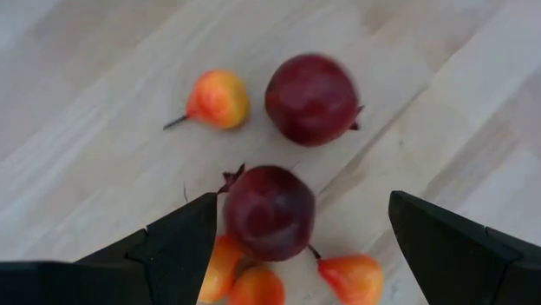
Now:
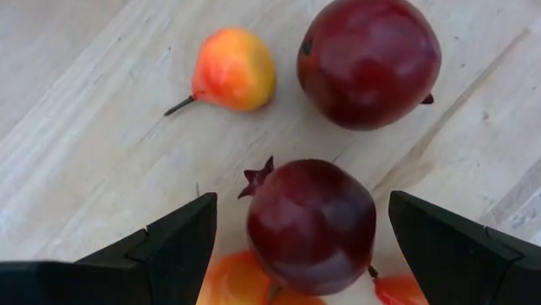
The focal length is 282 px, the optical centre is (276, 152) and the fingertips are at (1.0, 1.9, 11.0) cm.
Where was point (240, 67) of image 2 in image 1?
[223, 97]
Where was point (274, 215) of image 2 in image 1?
[242, 204]
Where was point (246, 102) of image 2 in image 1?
[226, 122]
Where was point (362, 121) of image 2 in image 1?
[308, 139]
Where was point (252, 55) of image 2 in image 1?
[233, 89]
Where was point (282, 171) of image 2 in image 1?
[249, 173]
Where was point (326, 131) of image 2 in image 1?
[285, 146]
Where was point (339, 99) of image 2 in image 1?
[291, 124]
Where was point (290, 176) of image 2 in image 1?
[254, 177]
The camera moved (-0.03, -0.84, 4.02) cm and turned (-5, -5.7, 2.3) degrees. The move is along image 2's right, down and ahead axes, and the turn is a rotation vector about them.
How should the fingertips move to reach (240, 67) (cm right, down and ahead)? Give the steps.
In image 1: (223, 97)
Lens distortion: small
With the camera's turn undone = (223, 97) rotated by (5, 5.7, -2.3) degrees = (248, 74)
Disparity in x = 248 - 240 = 8 px, too small to triangulate
Depth ≈ 10.0 cm
Right of the camera = (x - centre x) * depth / focal length = (240 - 276) * 10.0 / 282 = -1.3 cm
Down from the camera = (y - centre y) * depth / focal length = (67 - 152) * 10.0 / 282 = -3.0 cm
Offset = (right, down, depth) - fingertips = (-1.3, -3.0, 10.0) - (1.0, 1.9, 11.0) = (-2.3, -4.9, -1.0) cm
If I closed now, would that point be between the fingertips? no
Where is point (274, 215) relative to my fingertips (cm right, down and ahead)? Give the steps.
In image 1: (242, 204)
Lens distortion: small
With the camera's turn undone = (242, 204) rotated by (5, 5.7, -2.3) degrees = (272, 179)
Disparity in y = 179 - 215 = -36 px
Pixels from centre = 179 - 152 = 27 px
Depth = (focal length * move down - pixels from centre * move ahead) / disparity = (282 * (-0.84) - 27 * 4.02) / (-36) = (-236.88 - 108.54) / (-36) = -345.42 / (-36) = 9.6 cm
Right of the camera = (x - centre x) * depth / focal length = (274 - 276) * 9.6 / 282 = -0.1 cm
Down from the camera = (y - centre y) * depth / focal length = (215 - 152) * 9.6 / 282 = 2.1 cm
Offset = (right, down, depth) - fingertips = (-0.1, 2.1, 9.6) - (1.0, 1.9, 11.0) = (-1.1, 0.2, -1.4) cm
If I closed now, would that point be between the fingertips? yes
